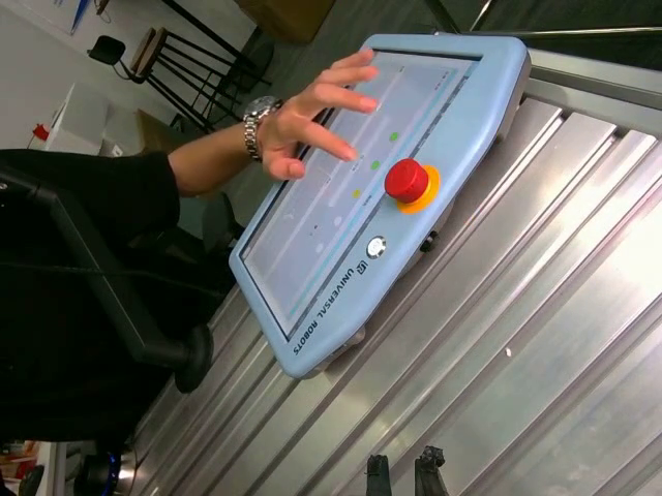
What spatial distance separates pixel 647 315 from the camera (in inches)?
6.25

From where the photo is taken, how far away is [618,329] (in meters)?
0.165

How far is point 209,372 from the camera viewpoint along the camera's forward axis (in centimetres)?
33.9

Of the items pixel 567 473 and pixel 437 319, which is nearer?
pixel 567 473

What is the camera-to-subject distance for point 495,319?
0.652 feet

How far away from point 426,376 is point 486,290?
0.054 meters

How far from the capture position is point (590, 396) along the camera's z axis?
0.165 metres

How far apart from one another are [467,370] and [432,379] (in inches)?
0.74

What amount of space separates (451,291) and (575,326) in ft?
0.196

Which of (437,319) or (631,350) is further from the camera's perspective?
(437,319)

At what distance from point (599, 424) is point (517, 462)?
3.7 cm

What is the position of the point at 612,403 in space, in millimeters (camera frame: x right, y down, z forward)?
(112, 59, 160)

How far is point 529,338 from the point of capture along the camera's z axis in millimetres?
186

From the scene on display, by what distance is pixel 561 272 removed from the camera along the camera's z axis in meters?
0.183

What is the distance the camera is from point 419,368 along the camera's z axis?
0.712 feet

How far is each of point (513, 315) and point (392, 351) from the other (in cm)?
6.8

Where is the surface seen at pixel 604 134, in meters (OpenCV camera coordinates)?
(0.127, -0.055, 0.187)

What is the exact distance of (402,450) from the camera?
0.207 metres

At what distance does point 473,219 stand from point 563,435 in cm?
10.8

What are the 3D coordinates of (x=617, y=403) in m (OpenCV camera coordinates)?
(0.113, 0.059, 0.159)
